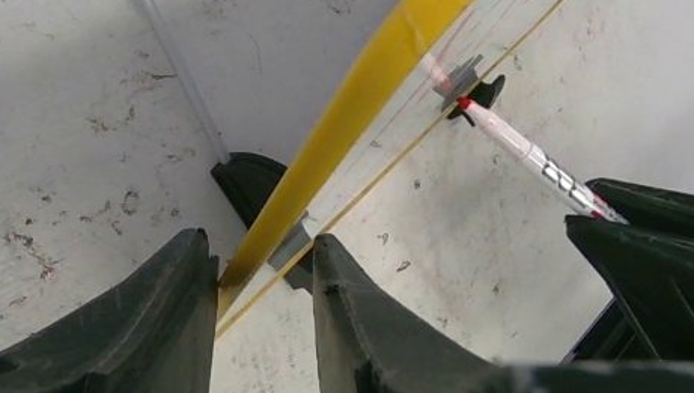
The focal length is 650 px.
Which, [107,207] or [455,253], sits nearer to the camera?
[107,207]

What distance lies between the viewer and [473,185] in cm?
39.9

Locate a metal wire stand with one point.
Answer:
(152,24)

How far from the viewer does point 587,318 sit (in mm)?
527

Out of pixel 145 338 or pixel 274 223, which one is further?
pixel 274 223

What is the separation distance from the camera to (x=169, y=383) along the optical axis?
0.311 ft

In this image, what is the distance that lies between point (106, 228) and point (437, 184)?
0.198 meters

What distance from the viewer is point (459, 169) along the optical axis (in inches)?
15.26

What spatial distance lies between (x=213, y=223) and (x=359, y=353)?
19.4 cm

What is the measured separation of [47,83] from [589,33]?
404 millimetres

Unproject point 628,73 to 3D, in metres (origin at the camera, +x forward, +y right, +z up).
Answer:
(0.546, 0.226, 0.100)

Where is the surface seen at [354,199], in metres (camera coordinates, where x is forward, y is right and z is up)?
(0.326, 0.003, -0.001)

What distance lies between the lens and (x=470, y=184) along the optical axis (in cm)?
39.7

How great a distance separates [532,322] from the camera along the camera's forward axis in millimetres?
465

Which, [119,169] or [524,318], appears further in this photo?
[524,318]

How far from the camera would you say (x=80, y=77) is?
0.219 meters

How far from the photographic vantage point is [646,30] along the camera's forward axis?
0.565m

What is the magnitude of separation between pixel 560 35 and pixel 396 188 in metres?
0.197
